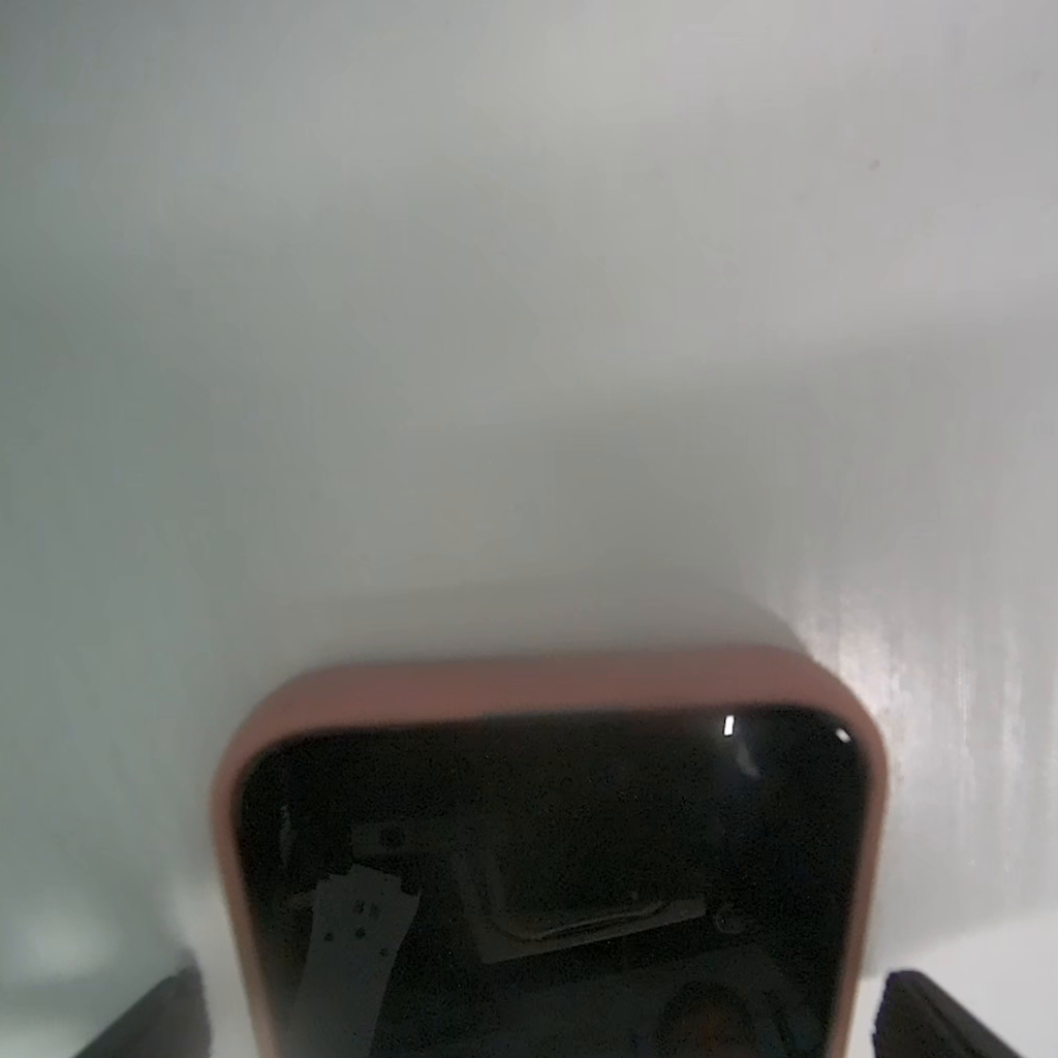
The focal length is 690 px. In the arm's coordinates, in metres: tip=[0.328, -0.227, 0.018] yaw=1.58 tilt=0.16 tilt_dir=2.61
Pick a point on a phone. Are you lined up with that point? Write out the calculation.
Phone: pixel (551, 862)
Spot straight below the gripper: (539, 998)
Offset right in the picture ≈ 0.000 m
Offset up in the picture ≈ 0.028 m
Picture right, in the arm's axes = (cos(yaw), sin(yaw)) = (cos(1.58), sin(1.58)) = (-0.009, 1.000)
Picture up, in the arm's axes = (-sin(yaw), cos(yaw)) = (-1.000, -0.009)
Move = offset right * picture right + offset up * picture up = 0.000 * (-0.009, 1.000) + 0.028 * (-1.000, -0.009) = (-0.028, 0.000) m
Target = tip + move = (0.328, -0.227) + (-0.028, 0.000) = (0.300, -0.227) m
Length of the move = sqrt((-0.028)^2 + 0.000^2) = 0.028 m
Lined up (within 0.02 m)? 0.028 >= 0.02, so no
